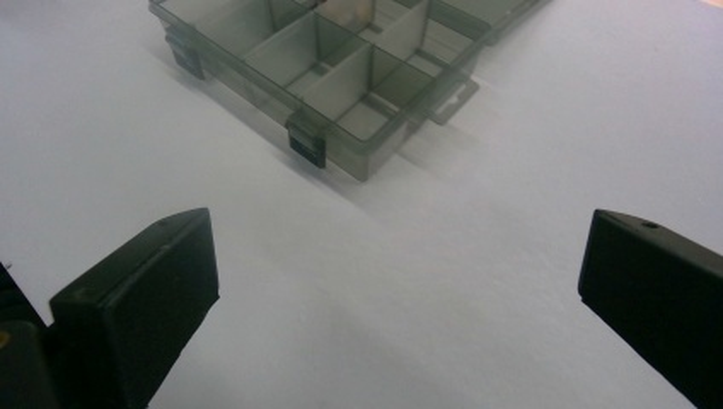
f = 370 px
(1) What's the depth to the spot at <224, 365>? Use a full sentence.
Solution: In camera coordinates, the spot at <224, 365> has a depth of 18 centimeters.
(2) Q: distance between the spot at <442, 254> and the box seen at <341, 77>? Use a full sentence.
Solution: The spot at <442, 254> and the box seen at <341, 77> are 12 centimeters apart.
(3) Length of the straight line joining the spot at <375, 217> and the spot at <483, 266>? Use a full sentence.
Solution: Going straight from the spot at <375, 217> to the spot at <483, 266> covers 7 centimeters.
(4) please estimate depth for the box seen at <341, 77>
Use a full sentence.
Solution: The z-distance from the camera to the box seen at <341, 77> is 22 centimeters.
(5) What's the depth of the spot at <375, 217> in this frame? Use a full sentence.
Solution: By my estimate, the spot at <375, 217> is 22 centimeters from the camera.
